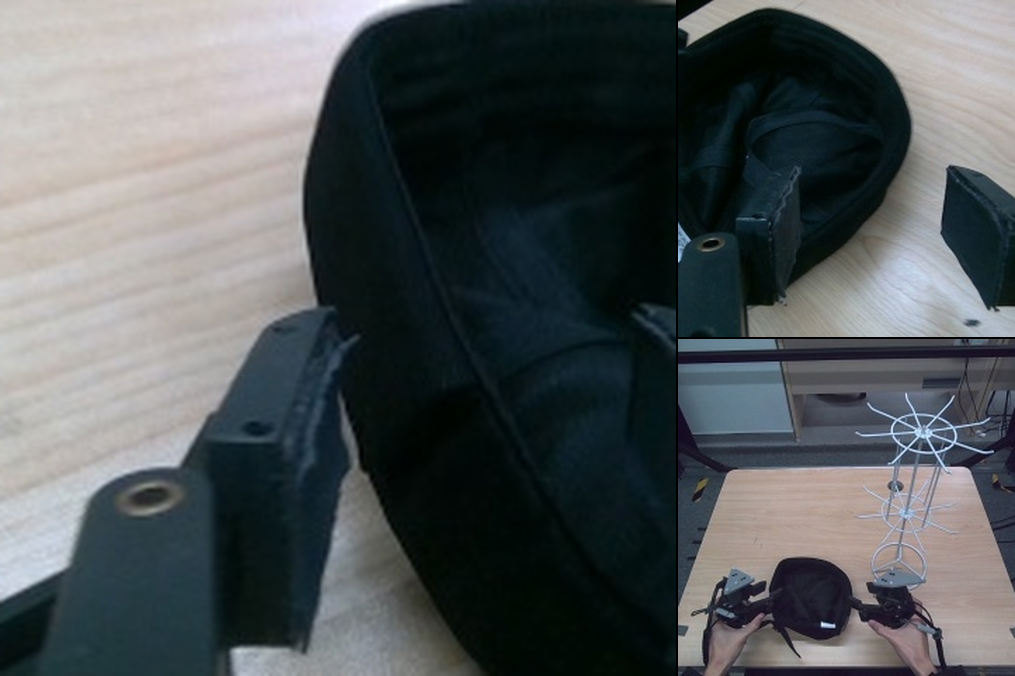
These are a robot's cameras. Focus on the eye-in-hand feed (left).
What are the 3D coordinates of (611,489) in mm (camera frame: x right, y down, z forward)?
(52, 29, 139)

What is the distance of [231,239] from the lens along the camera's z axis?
192 millimetres

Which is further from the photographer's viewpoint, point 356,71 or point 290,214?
point 290,214

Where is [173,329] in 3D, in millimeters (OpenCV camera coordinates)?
(-37, -2, 178)

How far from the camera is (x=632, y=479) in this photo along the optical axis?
0.443ft

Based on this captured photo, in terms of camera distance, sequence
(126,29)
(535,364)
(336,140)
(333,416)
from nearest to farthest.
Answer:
(333,416)
(336,140)
(535,364)
(126,29)

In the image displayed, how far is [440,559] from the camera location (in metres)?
0.108

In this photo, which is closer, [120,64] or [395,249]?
[395,249]

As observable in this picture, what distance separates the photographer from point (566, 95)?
0.179 m

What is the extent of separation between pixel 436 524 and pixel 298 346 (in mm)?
33

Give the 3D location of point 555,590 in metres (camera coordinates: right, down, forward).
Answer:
(0.026, 0.030, 0.089)

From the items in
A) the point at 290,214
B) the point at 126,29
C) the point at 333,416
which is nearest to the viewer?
the point at 333,416

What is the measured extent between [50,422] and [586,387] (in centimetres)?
11.2

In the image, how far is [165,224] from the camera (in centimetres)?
19.3

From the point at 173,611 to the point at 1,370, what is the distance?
13.1 cm

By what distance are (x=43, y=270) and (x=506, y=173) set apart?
0.113m

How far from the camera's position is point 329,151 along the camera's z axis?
12.6 centimetres

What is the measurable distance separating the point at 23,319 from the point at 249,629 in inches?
4.88

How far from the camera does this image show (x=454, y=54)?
15.9 centimetres

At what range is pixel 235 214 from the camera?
0.643 ft

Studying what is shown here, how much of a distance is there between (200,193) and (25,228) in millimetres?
42

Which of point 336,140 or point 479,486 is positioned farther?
point 336,140

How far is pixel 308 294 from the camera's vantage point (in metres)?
0.185
